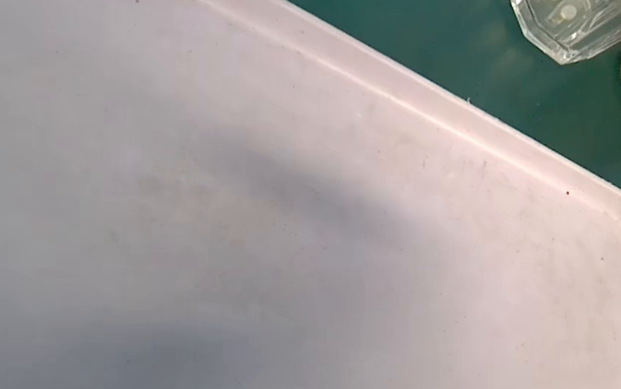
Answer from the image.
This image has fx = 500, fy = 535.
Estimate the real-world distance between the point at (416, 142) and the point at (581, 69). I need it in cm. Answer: 12.0 cm
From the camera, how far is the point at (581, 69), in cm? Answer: 24.6 cm
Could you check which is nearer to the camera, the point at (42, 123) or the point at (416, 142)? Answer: the point at (42, 123)
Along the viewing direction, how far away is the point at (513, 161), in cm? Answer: 21.3 cm
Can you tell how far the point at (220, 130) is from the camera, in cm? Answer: 18.4 cm
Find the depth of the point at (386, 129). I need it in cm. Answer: 20.0 cm
